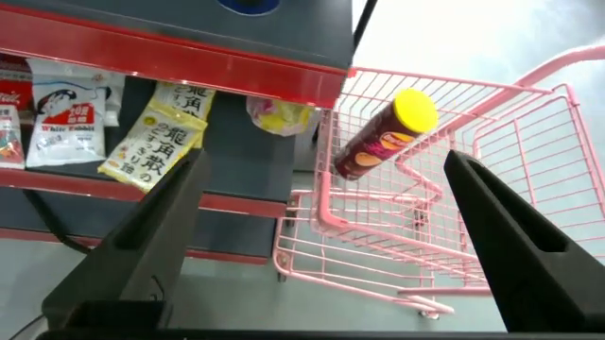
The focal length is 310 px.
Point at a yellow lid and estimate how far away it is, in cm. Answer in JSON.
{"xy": [414, 109], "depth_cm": 41.6}
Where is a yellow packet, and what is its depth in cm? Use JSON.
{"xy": [164, 133], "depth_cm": 62.8}
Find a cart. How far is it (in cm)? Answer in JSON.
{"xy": [360, 255], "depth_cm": 113.6}
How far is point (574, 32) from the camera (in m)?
2.045
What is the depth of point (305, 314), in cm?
105.0
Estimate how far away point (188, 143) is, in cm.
63.0
